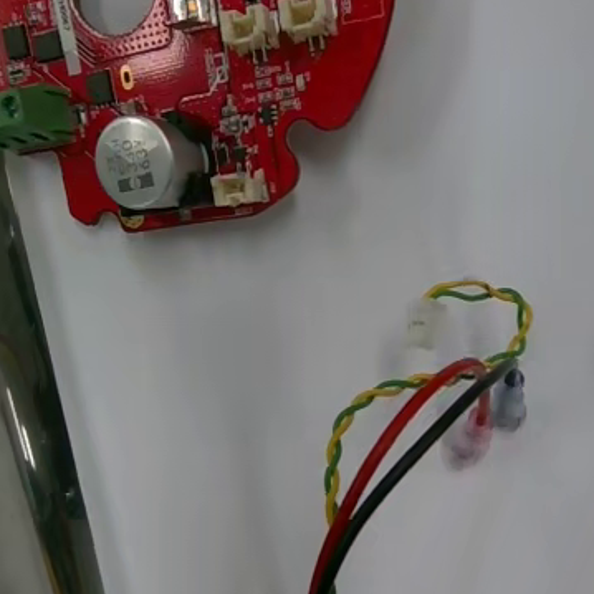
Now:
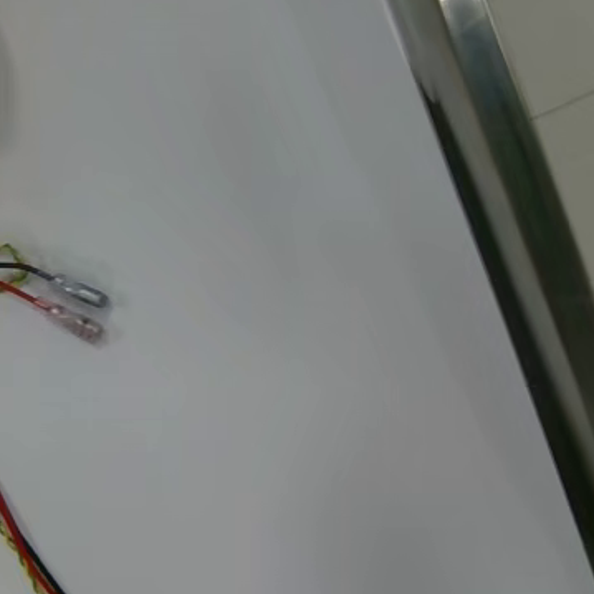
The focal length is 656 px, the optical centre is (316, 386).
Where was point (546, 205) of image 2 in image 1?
out of view
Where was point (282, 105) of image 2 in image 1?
out of view
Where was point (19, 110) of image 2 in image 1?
[454, 109]
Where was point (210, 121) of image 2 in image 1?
out of view
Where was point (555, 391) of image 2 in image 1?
out of view
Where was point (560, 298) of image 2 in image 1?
out of view
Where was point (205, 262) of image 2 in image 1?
out of view
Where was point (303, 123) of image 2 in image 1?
out of view
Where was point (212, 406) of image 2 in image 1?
out of view
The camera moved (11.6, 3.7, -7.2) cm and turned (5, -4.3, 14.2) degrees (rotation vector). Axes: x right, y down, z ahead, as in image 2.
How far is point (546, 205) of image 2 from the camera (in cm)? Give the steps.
Match in image 1: out of view, so can't triangulate
Depth ≈ 16.3 cm
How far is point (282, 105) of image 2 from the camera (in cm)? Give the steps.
Match in image 1: out of view, so can't triangulate
Depth ≈ 19.1 cm
